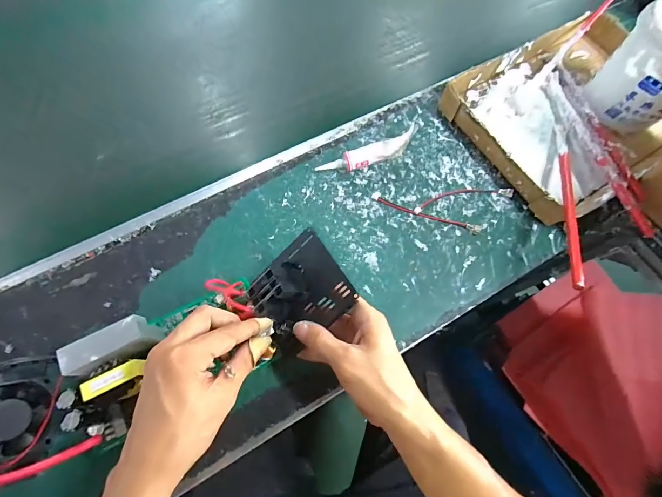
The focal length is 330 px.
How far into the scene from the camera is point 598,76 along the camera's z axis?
1.534 ft

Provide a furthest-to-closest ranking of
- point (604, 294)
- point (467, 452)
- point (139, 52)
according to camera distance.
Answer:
point (139, 52) → point (604, 294) → point (467, 452)

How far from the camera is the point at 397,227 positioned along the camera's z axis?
0.403m

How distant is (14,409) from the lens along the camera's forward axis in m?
0.275

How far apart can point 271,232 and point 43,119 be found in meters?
1.344

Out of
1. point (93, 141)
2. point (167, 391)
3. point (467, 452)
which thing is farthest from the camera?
point (93, 141)

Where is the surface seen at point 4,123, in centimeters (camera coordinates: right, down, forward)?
(-118.8, -45.2, 120.3)

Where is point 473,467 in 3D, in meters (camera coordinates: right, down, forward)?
(0.112, 0.171, 0.260)

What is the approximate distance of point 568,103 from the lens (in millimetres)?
465

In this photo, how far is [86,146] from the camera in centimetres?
133.9

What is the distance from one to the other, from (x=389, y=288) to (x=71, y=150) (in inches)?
61.15

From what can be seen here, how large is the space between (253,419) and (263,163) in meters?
0.300

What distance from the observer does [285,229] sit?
0.397 m

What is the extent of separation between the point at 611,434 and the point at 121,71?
66.89 inches

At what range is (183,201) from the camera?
41.1cm

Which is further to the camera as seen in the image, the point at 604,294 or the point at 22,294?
the point at 604,294

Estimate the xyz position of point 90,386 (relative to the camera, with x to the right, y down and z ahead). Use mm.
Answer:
(-204, 117, 282)

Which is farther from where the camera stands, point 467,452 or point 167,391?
point 467,452

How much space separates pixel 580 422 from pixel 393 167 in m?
0.701

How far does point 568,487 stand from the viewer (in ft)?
2.364

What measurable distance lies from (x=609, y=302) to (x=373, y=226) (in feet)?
2.563

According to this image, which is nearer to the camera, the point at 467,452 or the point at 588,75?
the point at 467,452

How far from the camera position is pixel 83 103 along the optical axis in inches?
46.04
